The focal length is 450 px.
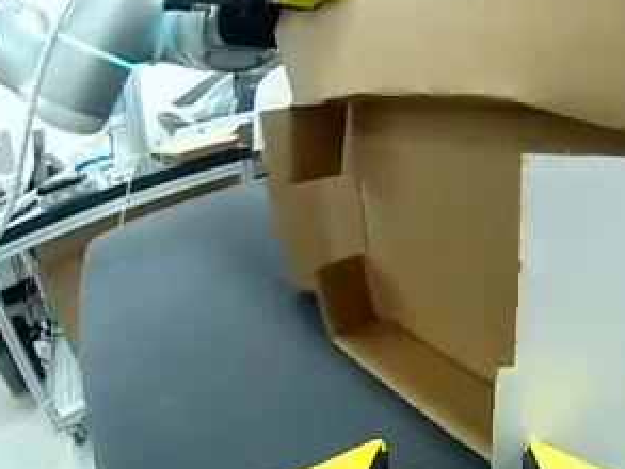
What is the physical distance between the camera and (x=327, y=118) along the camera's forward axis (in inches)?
9.50

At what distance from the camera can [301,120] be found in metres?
0.238

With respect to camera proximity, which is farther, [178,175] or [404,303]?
[178,175]

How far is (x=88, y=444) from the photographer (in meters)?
1.305

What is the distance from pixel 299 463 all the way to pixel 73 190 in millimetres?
1302

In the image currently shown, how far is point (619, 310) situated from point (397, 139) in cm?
14.4

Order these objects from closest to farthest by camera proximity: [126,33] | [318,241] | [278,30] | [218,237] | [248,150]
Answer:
1. [278,30]
2. [318,241]
3. [126,33]
4. [218,237]
5. [248,150]

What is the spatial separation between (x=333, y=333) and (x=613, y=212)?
21.2 cm

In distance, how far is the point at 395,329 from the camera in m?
0.267

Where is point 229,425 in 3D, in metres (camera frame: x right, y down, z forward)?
(-0.048, 0.095, 0.215)

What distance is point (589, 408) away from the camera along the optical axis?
95mm

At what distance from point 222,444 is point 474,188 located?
0.548 ft

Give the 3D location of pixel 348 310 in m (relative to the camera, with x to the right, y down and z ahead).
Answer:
(0.022, 0.047, 0.275)

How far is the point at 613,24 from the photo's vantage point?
74mm

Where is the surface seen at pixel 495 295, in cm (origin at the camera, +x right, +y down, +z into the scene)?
(7.8, 2.6, 17.9)

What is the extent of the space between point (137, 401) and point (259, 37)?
0.228 meters

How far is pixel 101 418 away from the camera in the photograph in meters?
0.236

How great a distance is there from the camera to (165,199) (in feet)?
4.474

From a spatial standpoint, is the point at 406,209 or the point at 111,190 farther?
the point at 111,190

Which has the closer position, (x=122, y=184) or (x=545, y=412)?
(x=545, y=412)

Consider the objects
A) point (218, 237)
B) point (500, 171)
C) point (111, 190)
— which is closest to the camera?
point (500, 171)

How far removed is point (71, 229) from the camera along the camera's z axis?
50.74 inches

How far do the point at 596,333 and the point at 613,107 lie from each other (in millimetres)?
53
